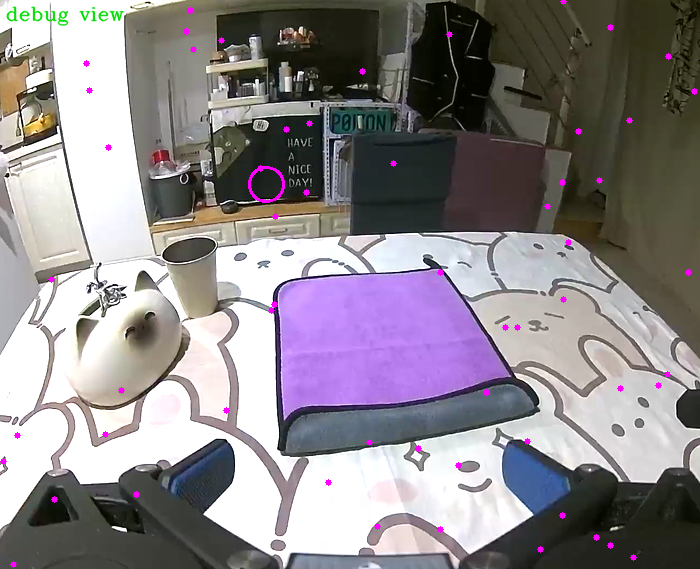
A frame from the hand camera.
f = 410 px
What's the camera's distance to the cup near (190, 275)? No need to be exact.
54 cm
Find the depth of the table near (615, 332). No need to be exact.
58 cm
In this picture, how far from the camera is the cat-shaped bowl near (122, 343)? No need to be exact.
42 cm
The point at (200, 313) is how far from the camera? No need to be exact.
59 cm
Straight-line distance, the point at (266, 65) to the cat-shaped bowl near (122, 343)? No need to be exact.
196 cm
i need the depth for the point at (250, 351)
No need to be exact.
53 cm
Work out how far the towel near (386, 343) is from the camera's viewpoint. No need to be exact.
54 cm
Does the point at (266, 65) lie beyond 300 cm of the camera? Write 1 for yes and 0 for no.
0
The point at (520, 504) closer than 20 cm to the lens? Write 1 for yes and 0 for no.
0
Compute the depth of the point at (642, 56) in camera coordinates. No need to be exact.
212 cm
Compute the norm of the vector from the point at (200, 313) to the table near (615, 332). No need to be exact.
67 cm
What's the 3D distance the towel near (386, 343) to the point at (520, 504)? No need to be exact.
27 cm
